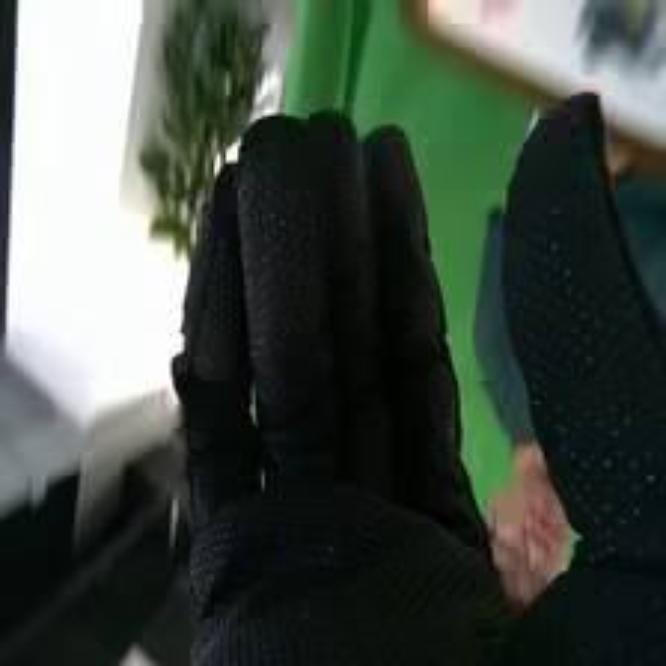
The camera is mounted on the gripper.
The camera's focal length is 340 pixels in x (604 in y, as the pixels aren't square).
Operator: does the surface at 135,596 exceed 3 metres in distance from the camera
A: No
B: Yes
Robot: A
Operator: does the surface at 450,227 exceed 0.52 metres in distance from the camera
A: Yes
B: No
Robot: A
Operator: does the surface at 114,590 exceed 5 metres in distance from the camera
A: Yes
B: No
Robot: B
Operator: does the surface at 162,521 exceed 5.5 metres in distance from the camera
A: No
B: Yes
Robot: A
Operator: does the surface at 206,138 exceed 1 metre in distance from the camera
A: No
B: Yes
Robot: B
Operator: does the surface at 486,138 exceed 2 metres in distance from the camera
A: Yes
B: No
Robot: B
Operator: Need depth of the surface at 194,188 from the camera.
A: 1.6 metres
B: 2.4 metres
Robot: B
